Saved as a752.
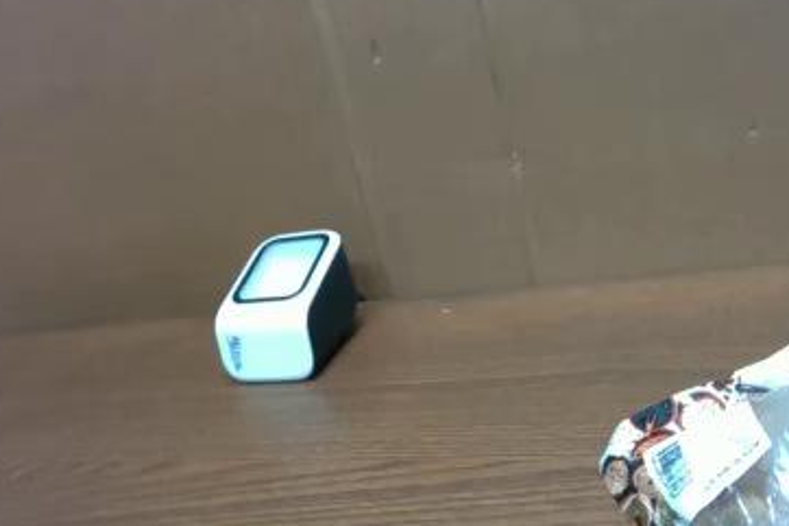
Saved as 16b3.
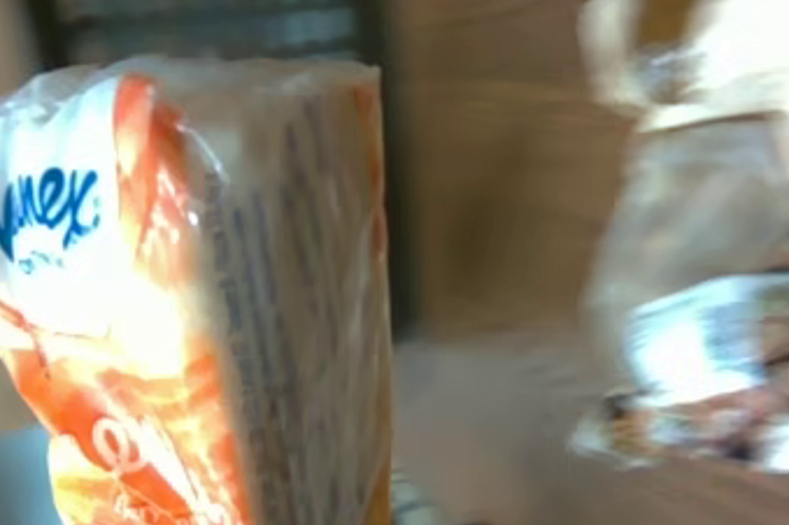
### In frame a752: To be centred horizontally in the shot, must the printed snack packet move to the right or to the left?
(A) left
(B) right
(A)

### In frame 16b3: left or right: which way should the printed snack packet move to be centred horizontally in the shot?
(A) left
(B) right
(B)

